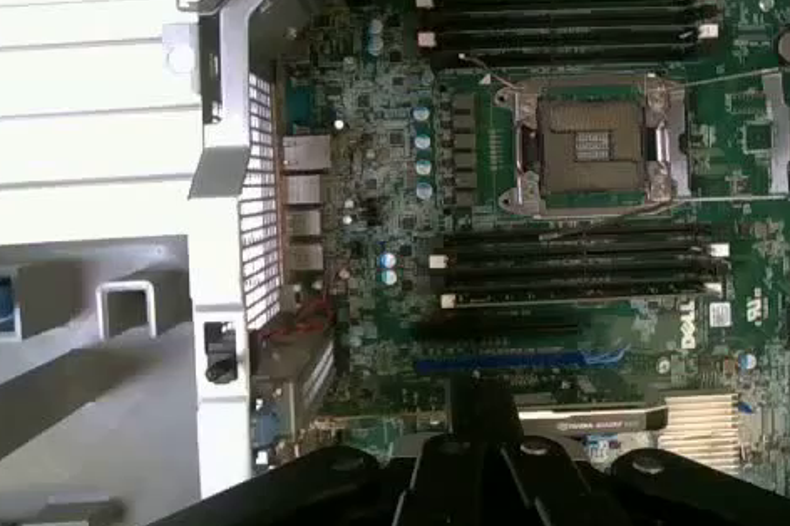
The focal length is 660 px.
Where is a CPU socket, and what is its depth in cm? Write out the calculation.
Pixel: (595, 138)
Opposite edges: (515, 150), (679, 142)
Apparent span = √((679 − 515)² + (150 − 142)²) = 164 px
Real span ≈ 8.7 cm
Depth = focal length × real span ÷ apparent span = 660 × 8.7 ÷ 164 = 35.0 cm
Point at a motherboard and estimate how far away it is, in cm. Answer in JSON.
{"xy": [576, 188], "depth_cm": 35.7}
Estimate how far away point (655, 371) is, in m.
0.362
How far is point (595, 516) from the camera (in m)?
0.084
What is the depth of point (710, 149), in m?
0.359
